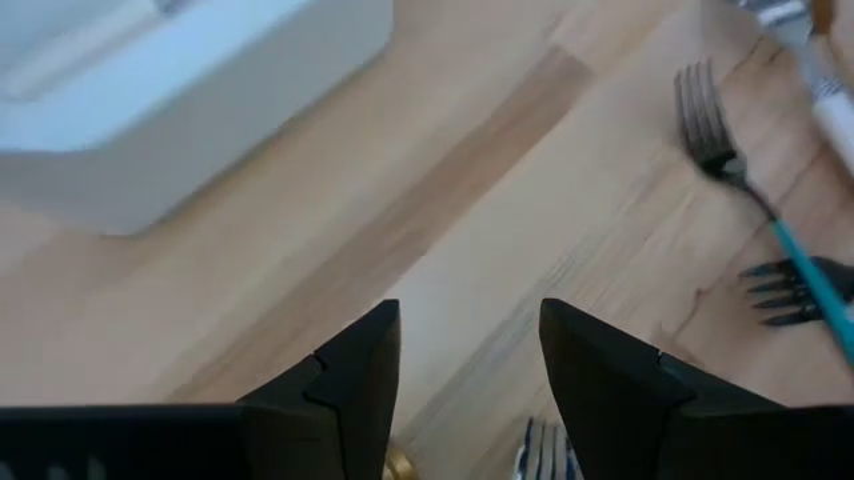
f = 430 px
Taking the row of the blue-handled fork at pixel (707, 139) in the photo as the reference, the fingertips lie below it.
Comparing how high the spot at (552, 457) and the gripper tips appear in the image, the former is lower.
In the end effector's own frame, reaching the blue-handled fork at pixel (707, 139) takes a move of 0.12 m to the right, 0.03 m up and 0.11 m forward.
